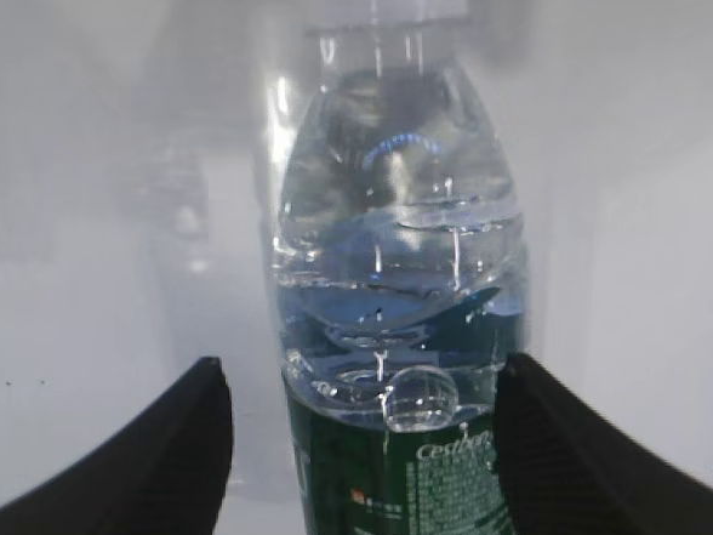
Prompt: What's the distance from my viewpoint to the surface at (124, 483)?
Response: Around 76 mm

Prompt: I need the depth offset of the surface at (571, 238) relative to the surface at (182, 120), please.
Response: Around 25 mm

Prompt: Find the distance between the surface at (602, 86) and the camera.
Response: Around 155 mm

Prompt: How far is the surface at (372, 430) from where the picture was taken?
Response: Around 128 mm

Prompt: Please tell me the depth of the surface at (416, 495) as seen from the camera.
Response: Around 134 mm

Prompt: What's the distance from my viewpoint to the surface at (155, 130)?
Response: Around 150 mm

